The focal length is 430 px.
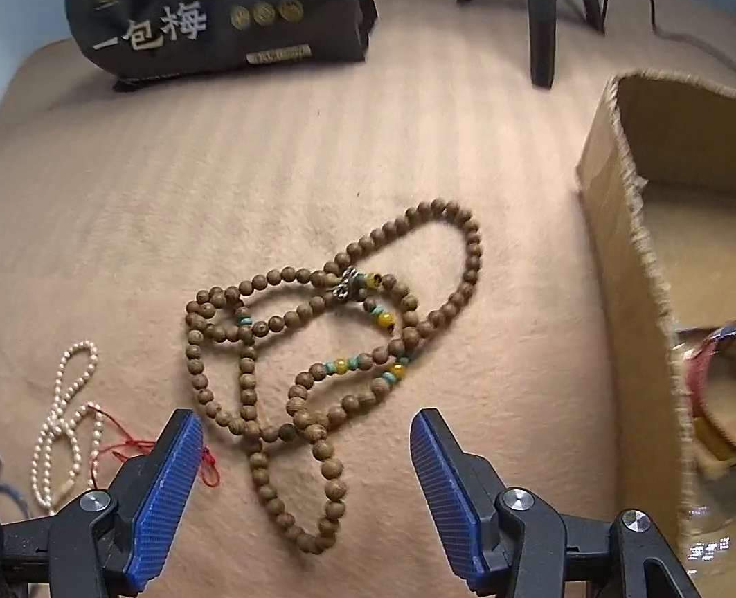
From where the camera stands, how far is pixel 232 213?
0.21 metres

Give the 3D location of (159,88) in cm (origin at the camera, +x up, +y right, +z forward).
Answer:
(17.1, -16.1, 28.2)

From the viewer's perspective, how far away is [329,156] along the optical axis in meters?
0.22

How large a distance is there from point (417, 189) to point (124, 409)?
0.560ft

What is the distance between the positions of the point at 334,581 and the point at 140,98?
1.146 feet

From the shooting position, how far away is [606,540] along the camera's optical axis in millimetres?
69

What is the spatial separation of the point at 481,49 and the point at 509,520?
0.28 m

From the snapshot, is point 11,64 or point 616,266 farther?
point 11,64

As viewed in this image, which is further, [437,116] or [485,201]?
[437,116]

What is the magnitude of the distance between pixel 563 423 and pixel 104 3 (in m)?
0.39

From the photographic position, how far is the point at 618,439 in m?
0.13

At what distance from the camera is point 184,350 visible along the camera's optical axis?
6.89 inches

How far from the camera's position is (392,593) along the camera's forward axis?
123 mm

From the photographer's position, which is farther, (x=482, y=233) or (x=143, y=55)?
(x=143, y=55)

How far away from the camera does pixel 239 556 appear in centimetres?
13.3

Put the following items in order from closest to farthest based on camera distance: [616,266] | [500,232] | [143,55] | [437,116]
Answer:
[616,266]
[500,232]
[437,116]
[143,55]

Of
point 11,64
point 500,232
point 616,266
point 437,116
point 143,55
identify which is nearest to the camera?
point 616,266

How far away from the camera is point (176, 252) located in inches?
7.89

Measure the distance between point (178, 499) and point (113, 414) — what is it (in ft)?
0.34

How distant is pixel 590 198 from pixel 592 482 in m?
0.11

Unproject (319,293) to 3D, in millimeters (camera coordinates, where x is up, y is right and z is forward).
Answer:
(2, -20, 179)

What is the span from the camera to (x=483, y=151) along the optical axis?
205 mm

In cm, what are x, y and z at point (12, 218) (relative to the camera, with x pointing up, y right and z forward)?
(6.7, -27.5, 24.3)
